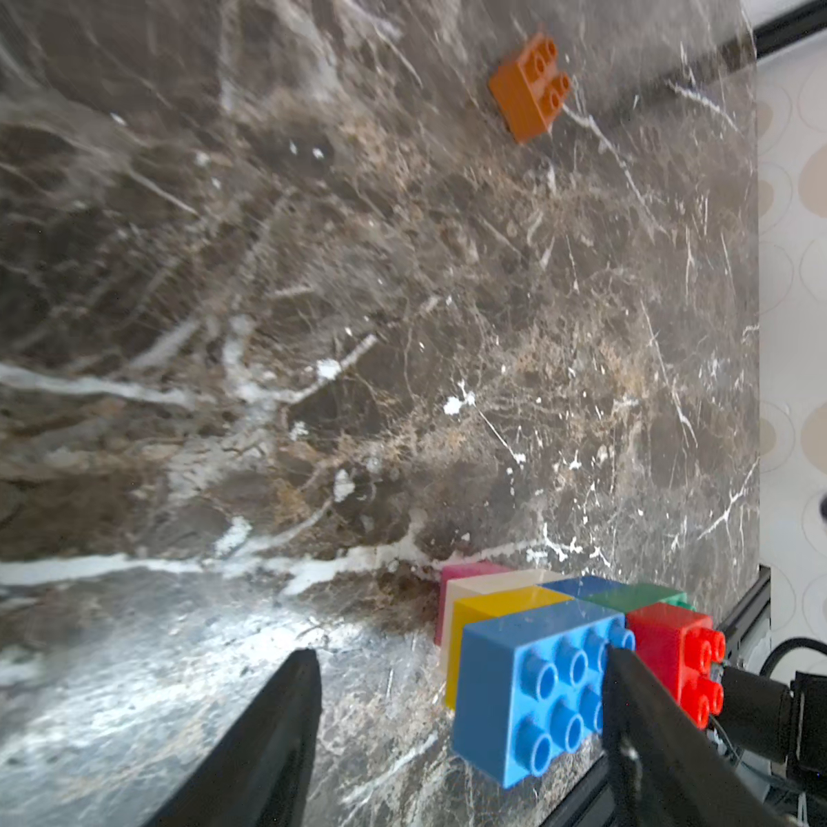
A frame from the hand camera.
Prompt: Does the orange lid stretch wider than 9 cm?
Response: No orange lid in view

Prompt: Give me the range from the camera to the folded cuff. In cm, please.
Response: Not found

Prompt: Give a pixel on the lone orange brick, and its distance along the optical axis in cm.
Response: x=532, y=87, 22.3 cm

